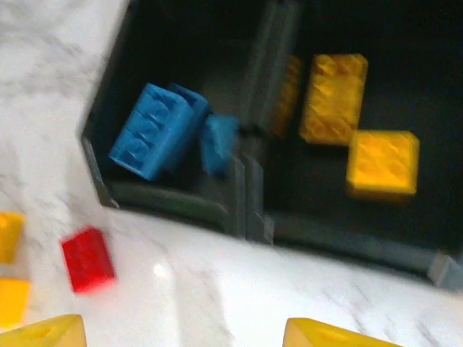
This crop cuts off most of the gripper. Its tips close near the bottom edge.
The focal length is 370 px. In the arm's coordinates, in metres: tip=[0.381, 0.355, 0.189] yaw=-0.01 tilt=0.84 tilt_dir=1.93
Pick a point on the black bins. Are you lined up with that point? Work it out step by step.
Black bins: pixel (350, 248)
Spot straight below the gripper: (282, 328)
Offset right in the picture ≈ 0.047 m
Offset up in the picture ≈ 0.043 m
Picture right, in the arm's axes = (cos(yaw), sin(yaw)) = (cos(-0.01), sin(-0.01)) = (1.000, -0.010)
Picture up, in the arm's axes = (-sin(yaw), cos(yaw)) = (0.010, 1.000)
Move = offset right * picture right + offset up * picture up = 0.047 * (1.000, -0.010) + 0.043 * (0.010, 1.000) = (0.047, 0.043) m
Goal = tip + move = (0.381, 0.355) + (0.047, 0.043) = (0.428, 0.398) m
Length of the move = sqrt(0.047^2 + 0.043^2) = 0.064 m
Lined up (within 0.02 m)? 0.064 >= 0.02, so no
